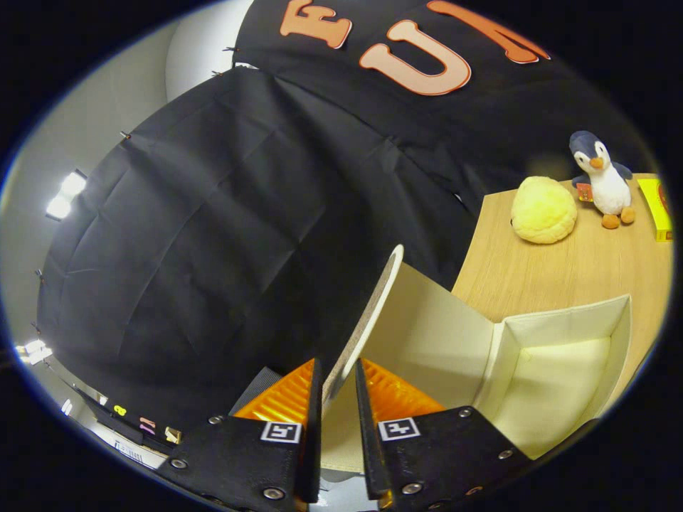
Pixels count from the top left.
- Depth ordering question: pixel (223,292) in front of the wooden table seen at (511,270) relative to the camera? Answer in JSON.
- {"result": false}
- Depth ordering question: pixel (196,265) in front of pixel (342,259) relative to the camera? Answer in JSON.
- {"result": true}
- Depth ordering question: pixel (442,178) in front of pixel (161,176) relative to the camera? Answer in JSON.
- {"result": false}
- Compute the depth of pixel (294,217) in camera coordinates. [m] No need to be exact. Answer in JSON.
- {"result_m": 0.83}
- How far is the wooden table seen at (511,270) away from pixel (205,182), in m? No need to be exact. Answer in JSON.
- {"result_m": 1.00}
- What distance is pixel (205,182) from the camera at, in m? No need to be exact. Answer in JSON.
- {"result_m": 0.72}
